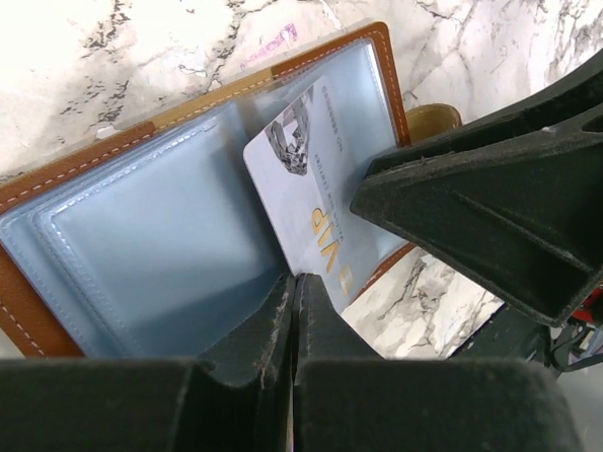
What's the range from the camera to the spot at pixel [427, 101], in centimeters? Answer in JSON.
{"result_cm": 20.5}
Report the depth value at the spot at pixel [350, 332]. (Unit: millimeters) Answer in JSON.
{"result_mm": 92}
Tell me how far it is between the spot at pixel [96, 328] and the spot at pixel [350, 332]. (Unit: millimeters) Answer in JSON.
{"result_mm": 68}
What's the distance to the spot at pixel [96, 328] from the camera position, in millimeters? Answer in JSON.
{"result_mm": 116}
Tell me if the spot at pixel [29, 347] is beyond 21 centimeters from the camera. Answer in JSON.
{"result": false}
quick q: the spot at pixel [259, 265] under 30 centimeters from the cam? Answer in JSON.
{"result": true}
